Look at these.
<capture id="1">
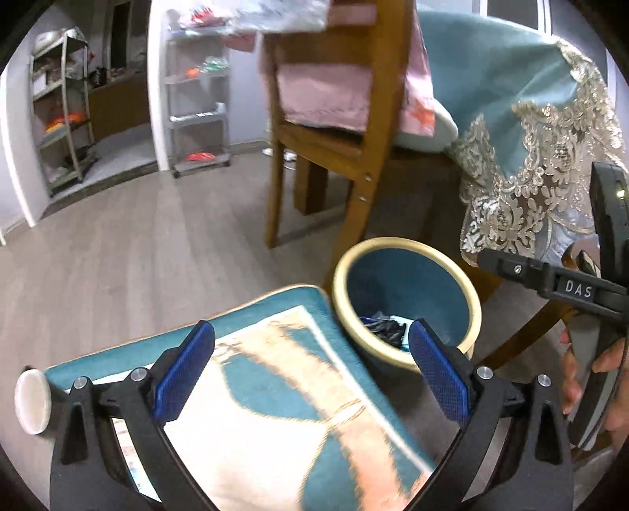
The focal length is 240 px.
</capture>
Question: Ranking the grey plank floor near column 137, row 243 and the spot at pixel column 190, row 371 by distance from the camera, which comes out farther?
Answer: The grey plank floor near column 137, row 243 sits farther back.

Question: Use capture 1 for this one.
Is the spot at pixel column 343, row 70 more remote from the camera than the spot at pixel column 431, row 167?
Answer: no

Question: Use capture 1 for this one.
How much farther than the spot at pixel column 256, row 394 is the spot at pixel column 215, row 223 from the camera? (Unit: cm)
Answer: 62.6 cm, approximately.

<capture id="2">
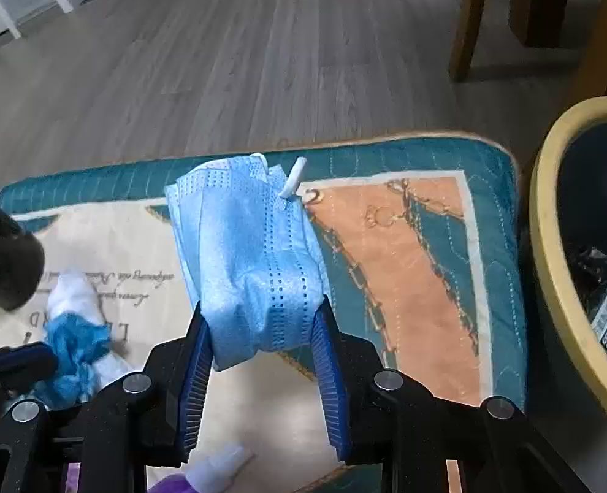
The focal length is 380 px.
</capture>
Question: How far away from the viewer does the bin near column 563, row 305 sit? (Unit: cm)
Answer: I'd say 16.8 cm.

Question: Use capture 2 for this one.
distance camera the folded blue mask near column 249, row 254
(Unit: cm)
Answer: It's 11.9 cm away.

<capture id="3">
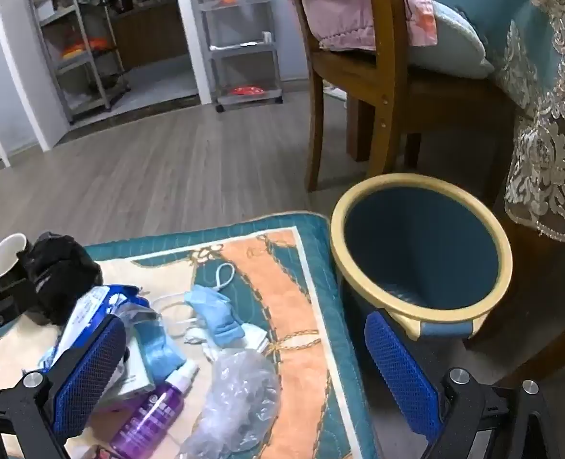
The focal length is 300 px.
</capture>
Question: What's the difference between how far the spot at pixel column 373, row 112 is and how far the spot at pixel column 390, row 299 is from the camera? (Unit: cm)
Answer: Something like 56.4 cm.

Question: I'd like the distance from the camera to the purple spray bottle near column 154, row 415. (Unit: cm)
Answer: Looks like 21.5 cm.

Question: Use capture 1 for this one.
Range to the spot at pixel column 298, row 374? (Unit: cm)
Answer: The camera is 28.1 cm from the spot at pixel column 298, row 374.

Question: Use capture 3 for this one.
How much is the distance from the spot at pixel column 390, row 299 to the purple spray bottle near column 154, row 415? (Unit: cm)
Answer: About 25.9 cm.

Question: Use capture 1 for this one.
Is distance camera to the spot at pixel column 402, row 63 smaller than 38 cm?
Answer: yes

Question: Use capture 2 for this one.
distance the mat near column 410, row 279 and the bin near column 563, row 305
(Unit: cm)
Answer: Roughly 9.5 cm in a straight line.

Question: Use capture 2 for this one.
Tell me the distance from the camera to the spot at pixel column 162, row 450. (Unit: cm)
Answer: Its depth is about 6.3 cm.

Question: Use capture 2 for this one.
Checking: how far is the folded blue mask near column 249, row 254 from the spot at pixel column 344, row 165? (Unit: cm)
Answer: I get 16.7 cm.

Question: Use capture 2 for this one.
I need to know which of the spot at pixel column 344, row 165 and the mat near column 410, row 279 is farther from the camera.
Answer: Probably the spot at pixel column 344, row 165.

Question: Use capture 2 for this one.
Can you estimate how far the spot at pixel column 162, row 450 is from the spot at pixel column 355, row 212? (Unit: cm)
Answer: 20.7 cm

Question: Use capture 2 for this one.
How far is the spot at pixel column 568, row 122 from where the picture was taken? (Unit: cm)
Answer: It's about 21.7 cm away.

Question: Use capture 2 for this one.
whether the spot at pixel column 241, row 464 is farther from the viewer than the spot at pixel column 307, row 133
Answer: no

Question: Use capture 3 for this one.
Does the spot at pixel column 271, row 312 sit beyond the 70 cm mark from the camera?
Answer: no

